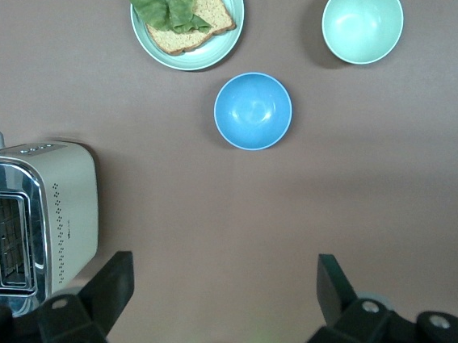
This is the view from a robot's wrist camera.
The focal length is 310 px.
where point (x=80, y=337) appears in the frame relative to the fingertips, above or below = below
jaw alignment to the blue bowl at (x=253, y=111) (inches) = 0.9 to the right, 4.0 up
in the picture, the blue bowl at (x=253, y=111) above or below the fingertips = above
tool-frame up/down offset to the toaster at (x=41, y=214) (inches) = 2.1 down
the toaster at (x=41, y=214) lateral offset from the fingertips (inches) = 11.3 to the left
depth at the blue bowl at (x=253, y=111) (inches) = 23.2
